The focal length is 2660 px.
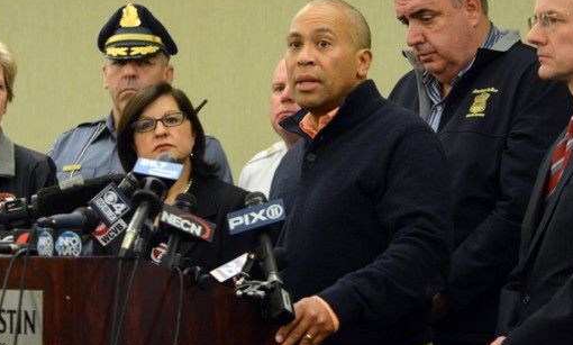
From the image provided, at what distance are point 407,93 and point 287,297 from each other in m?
2.73

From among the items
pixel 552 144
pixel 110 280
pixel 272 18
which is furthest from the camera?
pixel 272 18

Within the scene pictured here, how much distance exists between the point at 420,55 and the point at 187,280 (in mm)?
2595

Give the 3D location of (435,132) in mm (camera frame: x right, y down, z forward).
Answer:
(396, -108, 7084)

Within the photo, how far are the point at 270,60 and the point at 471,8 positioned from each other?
159 inches

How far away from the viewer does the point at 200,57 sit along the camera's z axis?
11987 mm

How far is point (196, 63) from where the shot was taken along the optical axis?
12002mm

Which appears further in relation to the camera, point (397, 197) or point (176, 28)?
point (176, 28)

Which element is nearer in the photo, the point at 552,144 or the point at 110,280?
the point at 110,280

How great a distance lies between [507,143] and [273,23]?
456 cm

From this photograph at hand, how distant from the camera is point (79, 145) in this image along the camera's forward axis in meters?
9.35

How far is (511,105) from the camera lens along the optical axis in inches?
282

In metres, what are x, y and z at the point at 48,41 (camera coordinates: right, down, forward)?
(-1.15, -0.64, 12.86)

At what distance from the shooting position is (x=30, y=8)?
42.5 feet

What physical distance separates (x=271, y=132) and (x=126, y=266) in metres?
6.76

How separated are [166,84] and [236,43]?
4.35 m

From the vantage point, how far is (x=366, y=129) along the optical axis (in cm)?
638

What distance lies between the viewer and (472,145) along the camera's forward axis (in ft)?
23.4

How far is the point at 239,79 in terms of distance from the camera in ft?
38.8

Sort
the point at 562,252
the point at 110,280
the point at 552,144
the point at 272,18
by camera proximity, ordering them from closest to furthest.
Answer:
the point at 110,280 < the point at 562,252 < the point at 552,144 < the point at 272,18

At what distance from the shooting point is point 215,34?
39.1 feet

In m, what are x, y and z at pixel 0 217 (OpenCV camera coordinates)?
(-0.58, 0.09, 5.42)

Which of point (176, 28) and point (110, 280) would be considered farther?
point (176, 28)
